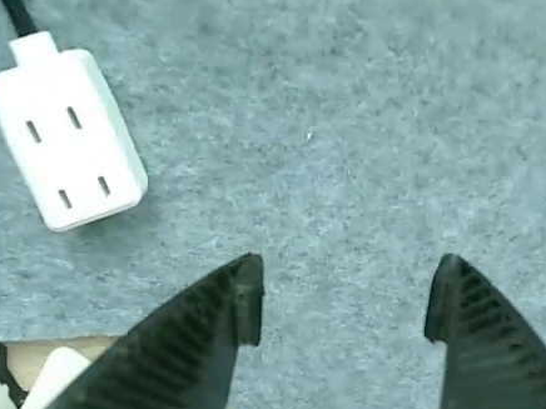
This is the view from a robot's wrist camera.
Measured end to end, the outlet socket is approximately 2.2 inches.
